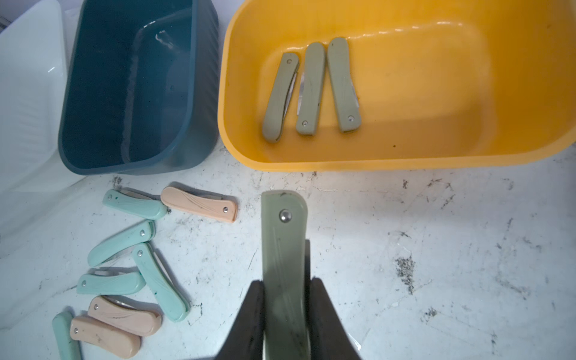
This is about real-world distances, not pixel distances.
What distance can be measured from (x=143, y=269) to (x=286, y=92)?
0.249 meters

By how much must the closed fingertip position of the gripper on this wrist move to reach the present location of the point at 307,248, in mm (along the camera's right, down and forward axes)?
(11, -18, 3)

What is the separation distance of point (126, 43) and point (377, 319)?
17.63 inches

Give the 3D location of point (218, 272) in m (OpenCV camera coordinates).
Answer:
(-0.071, 0.096, 0.218)

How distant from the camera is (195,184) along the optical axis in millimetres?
248

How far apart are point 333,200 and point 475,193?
4.73 inches

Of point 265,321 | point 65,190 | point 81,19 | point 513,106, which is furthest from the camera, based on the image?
point 65,190

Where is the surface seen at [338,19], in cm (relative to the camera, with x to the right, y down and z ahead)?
(5.8, -15.5, 21.4)

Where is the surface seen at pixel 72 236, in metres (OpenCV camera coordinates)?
(-0.297, 0.078, 0.282)

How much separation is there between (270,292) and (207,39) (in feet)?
0.821

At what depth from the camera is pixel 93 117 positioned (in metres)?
0.245

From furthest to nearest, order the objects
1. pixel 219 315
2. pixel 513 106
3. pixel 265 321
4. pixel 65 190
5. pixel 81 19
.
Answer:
pixel 65 190 → pixel 81 19 → pixel 219 315 → pixel 513 106 → pixel 265 321

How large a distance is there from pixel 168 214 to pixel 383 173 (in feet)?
0.819

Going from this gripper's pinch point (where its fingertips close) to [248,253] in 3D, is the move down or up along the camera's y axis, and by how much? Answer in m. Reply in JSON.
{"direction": "down", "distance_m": 0.025}

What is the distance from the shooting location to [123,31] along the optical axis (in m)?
0.290

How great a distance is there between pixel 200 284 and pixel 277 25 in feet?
0.903

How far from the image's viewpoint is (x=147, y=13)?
0.955 ft

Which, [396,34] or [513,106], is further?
[396,34]

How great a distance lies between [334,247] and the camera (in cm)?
19.5

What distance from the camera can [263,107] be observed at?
0.234m

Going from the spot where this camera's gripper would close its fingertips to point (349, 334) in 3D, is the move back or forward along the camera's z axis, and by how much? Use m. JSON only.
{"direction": "forward", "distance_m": 0.083}

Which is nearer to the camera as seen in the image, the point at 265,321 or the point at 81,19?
the point at 265,321

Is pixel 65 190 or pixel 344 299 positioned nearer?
pixel 344 299

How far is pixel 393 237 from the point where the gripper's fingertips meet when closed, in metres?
0.133

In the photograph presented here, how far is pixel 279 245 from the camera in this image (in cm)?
9.4

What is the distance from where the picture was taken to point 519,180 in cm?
16.9

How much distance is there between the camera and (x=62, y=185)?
0.289 meters
